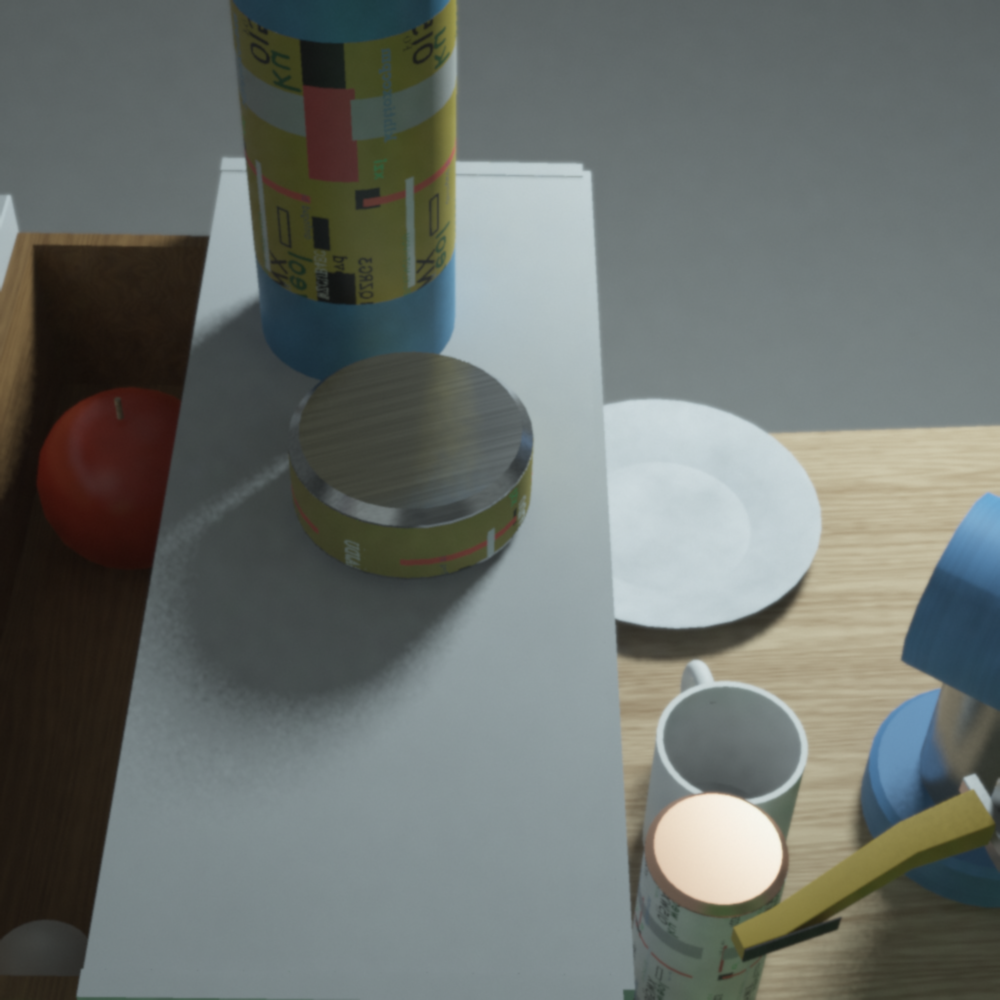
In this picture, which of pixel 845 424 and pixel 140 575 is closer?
pixel 140 575

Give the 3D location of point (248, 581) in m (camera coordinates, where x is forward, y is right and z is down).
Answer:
(0.625, -0.086, 0.028)

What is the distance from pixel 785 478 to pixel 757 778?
0.763ft

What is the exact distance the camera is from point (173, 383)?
0.854 meters

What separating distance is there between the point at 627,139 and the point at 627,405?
4.456ft

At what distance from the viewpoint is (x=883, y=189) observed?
2.398 m

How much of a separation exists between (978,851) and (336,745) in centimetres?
47.4

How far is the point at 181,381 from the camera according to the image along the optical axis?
2.798 feet

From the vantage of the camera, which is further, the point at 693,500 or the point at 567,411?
the point at 693,500

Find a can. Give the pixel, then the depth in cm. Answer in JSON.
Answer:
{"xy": [704, 896], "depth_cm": 81.4}

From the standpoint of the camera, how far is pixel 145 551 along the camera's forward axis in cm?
74.2

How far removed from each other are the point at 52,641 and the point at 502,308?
230 millimetres

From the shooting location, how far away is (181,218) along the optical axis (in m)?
2.327

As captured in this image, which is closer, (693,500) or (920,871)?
(920,871)

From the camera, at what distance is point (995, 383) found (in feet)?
7.045

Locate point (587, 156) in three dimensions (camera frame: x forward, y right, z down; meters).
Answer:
(2.435, 0.117, -0.458)

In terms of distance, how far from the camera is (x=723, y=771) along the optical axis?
0.989 metres

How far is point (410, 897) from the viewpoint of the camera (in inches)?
21.35
